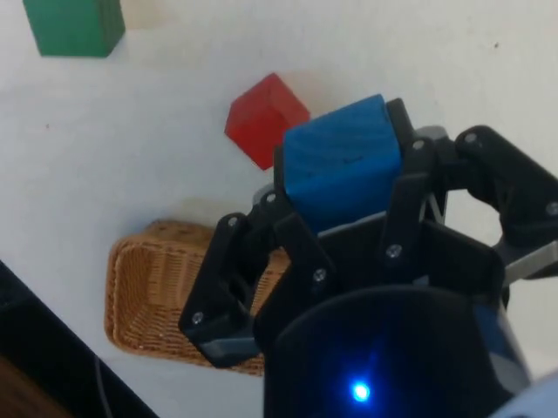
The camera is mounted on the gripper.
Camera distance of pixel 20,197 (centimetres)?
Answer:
55.1 cm
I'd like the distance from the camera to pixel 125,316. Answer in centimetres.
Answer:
59.5 cm
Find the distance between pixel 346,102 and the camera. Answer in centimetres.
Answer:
45.2 cm
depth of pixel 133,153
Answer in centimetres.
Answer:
50.3 cm
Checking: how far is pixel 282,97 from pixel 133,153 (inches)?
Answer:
6.5 in
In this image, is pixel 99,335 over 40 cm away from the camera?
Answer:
yes
